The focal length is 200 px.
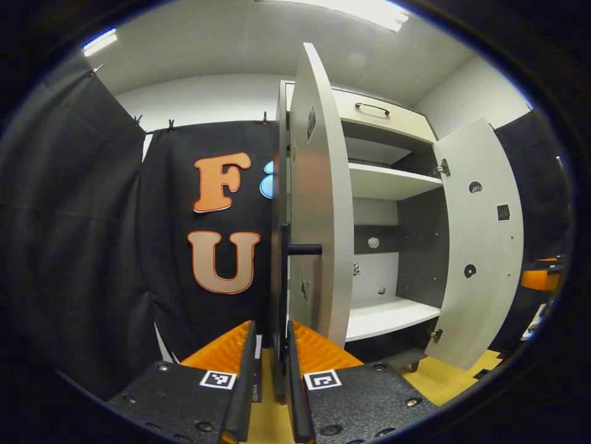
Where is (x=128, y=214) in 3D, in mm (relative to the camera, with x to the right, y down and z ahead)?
(-703, -41, 614)

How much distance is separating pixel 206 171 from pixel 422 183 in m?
0.827

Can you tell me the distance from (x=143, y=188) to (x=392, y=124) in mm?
1003

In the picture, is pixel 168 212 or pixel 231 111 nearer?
pixel 168 212

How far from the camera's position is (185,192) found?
74.7 cm

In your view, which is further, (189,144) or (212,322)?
(189,144)

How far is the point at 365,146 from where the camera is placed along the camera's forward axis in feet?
1.929

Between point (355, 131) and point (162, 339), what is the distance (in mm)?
1182

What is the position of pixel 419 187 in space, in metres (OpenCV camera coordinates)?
(0.393, -0.123, 0.524)

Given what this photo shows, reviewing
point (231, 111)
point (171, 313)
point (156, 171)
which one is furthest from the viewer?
point (231, 111)

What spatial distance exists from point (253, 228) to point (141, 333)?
73.9cm

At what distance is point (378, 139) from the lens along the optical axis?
512 millimetres

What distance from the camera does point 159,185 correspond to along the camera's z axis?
0.724 metres

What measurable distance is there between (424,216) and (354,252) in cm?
29.7

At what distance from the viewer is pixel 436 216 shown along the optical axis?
520 mm

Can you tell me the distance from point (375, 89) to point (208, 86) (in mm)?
1429

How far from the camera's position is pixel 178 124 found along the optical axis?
2.767 feet

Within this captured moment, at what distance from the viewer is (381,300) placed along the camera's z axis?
680mm

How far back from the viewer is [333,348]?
0.305 feet

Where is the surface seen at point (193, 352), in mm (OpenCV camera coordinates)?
(-448, 687, 627)

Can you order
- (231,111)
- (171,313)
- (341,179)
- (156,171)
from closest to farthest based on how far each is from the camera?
(341,179) < (171,313) < (156,171) < (231,111)

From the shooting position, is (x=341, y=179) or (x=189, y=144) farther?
(x=189, y=144)
